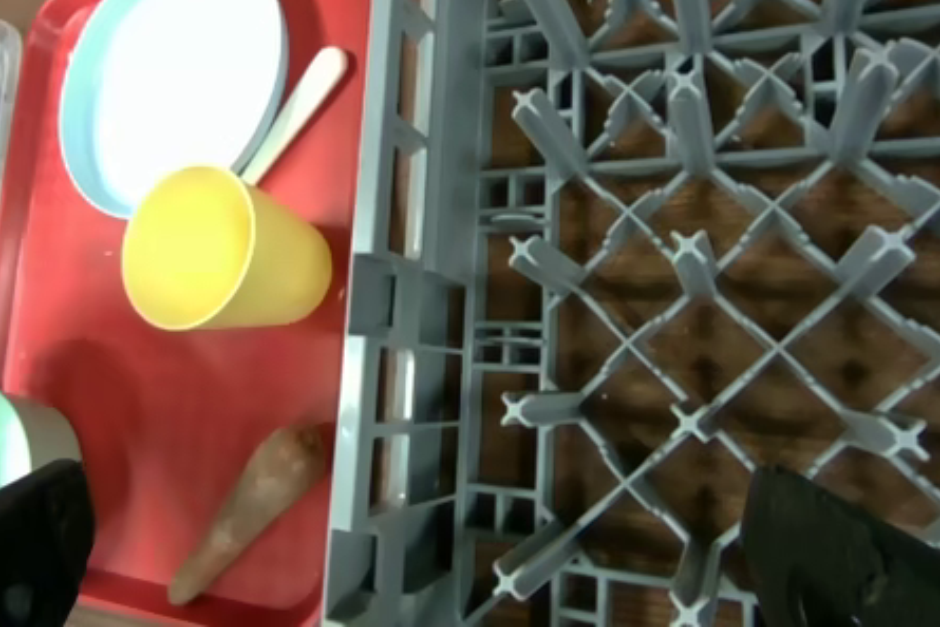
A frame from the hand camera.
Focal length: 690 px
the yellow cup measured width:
9.4 centimetres.
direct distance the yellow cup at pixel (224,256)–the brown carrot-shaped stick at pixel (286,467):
10.8 centimetres.
